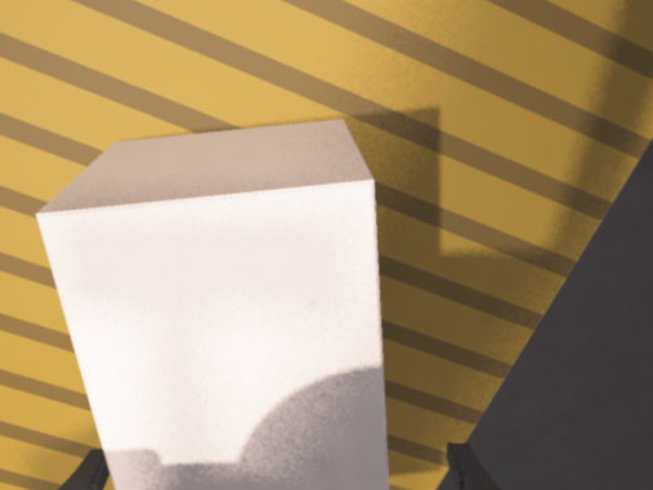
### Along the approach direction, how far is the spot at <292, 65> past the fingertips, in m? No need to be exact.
About 0.06 m.

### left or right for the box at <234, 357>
Left.

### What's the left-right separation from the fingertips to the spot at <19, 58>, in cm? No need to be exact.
Left by 8 cm.

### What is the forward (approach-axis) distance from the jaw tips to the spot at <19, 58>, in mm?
About 61 mm.

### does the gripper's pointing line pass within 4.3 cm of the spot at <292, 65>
No.

